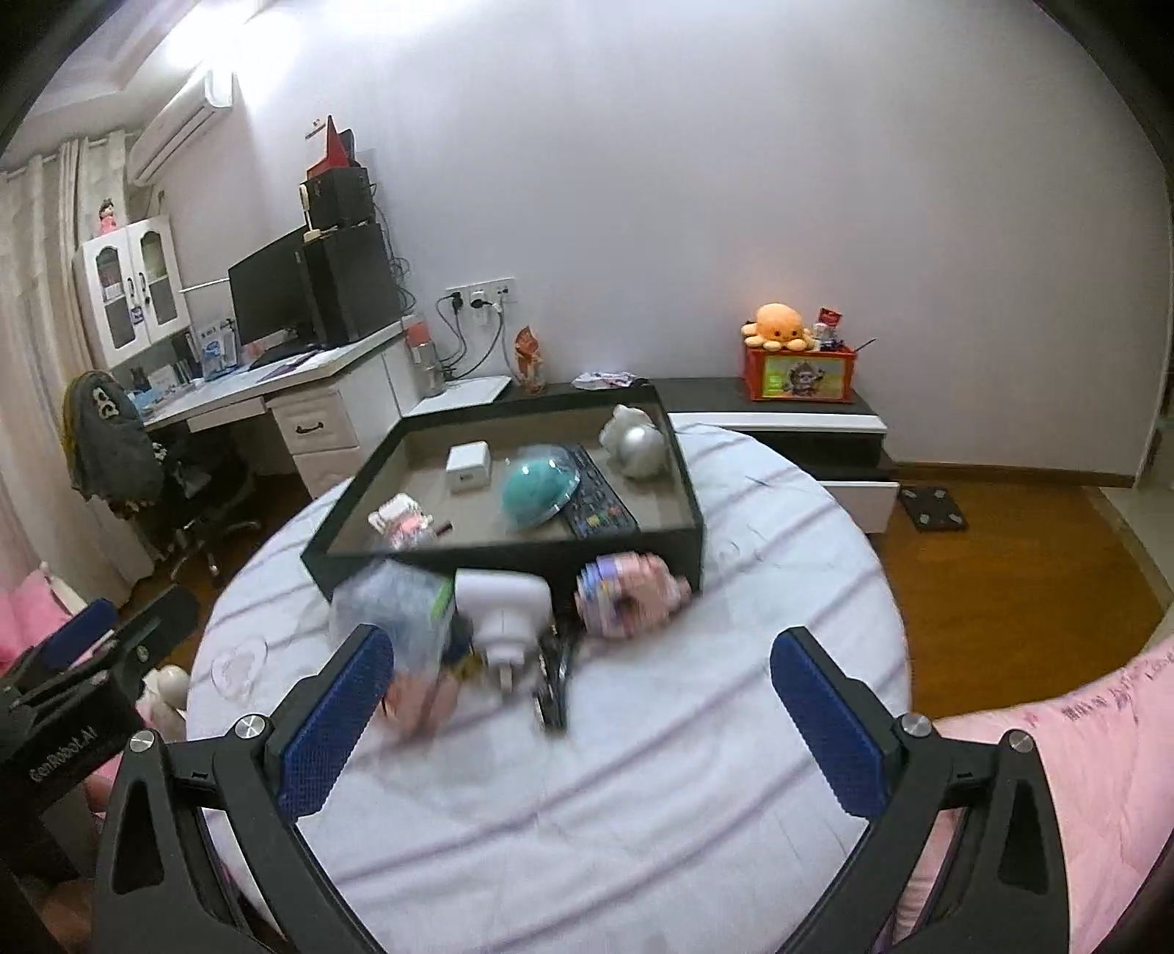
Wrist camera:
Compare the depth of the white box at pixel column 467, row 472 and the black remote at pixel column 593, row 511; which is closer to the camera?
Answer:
black remote
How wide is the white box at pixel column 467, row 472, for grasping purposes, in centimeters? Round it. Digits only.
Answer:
4
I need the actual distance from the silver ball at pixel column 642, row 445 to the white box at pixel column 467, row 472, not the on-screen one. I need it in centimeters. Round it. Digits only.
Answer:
17
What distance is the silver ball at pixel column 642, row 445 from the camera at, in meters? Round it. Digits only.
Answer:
0.38
